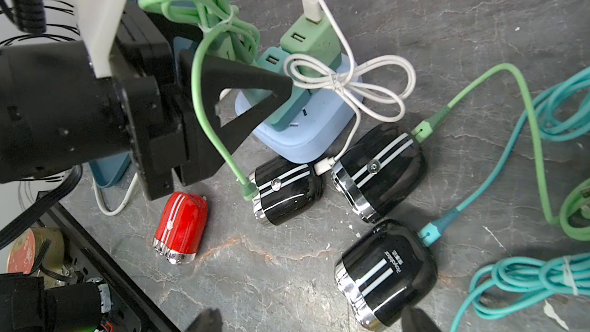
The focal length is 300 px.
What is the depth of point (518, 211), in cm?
20.6
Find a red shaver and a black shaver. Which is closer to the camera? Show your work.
Red shaver: at (181, 225), depth ~ 32.6 cm
Black shaver: at (379, 170), depth ~ 22.6 cm
Comparison: 22.6 < 32.6
Closer: black shaver
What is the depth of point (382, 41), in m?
0.28
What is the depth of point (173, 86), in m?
0.15
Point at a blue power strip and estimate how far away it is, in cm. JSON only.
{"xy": [319, 123], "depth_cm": 24.2}
